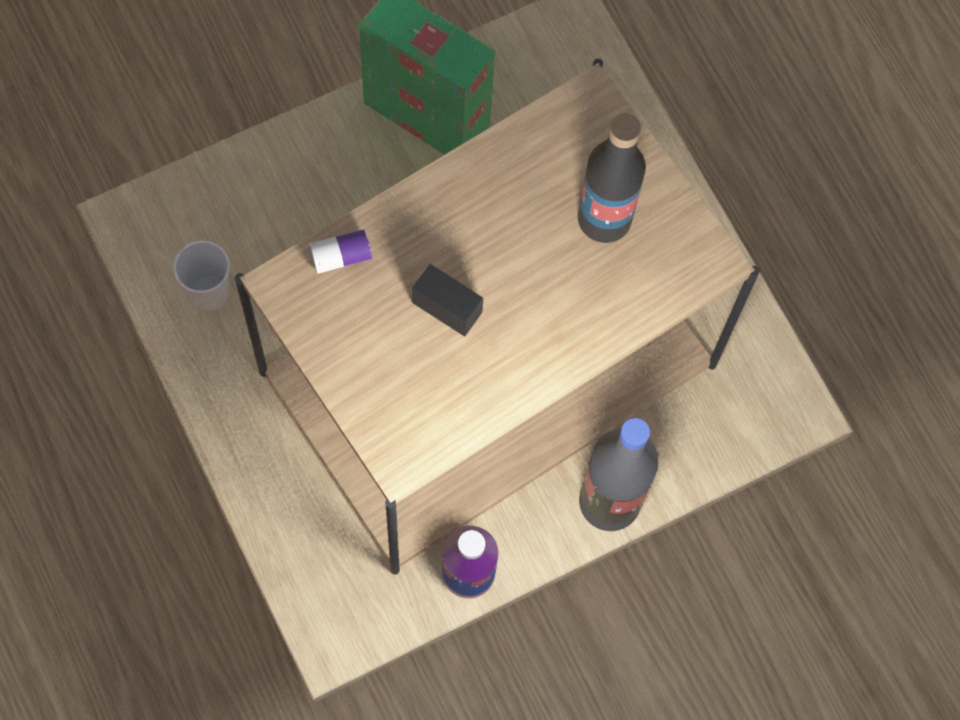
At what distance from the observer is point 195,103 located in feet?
10.55

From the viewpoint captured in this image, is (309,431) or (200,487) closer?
(309,431)

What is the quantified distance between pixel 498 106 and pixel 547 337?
1.788ft

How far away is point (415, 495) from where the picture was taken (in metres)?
2.35

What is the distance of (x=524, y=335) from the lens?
2.09 m

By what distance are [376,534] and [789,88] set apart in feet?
4.27

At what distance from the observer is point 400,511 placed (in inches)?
92.27

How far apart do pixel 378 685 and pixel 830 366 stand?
87.3 cm

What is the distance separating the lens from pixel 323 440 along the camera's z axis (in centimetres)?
236.9

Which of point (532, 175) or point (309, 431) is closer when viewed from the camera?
point (532, 175)

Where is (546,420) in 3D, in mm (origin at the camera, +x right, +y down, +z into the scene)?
(81, 74, 2385)

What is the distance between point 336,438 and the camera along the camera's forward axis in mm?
2370

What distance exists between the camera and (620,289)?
2.10 meters

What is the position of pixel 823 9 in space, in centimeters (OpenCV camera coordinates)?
(58.1, -59.3, 330.1)

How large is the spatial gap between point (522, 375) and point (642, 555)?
98.9cm

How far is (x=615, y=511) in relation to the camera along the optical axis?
2.27 metres

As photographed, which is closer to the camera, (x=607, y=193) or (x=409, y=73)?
(x=607, y=193)
